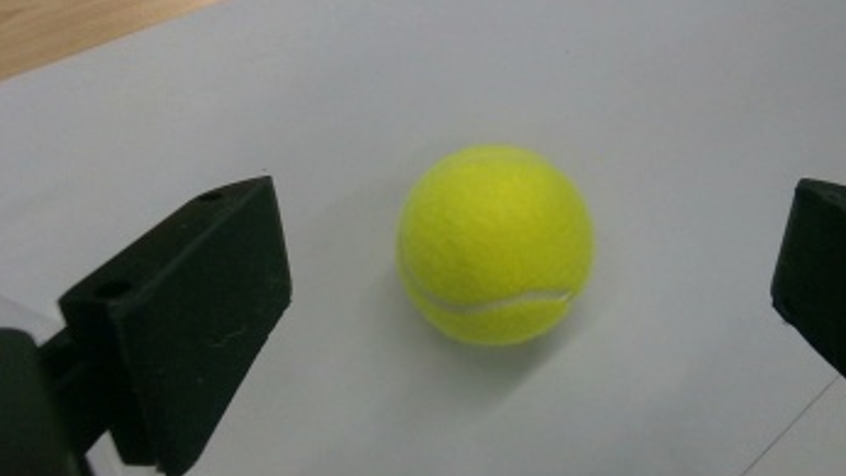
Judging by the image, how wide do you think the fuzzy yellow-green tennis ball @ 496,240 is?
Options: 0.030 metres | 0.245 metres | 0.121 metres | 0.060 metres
0.060 metres
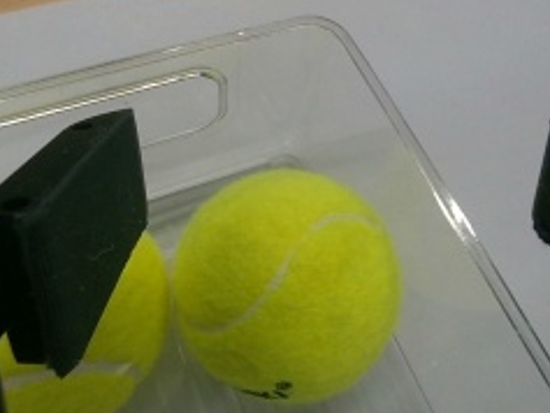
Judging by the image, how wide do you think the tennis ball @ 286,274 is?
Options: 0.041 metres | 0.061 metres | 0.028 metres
0.061 metres
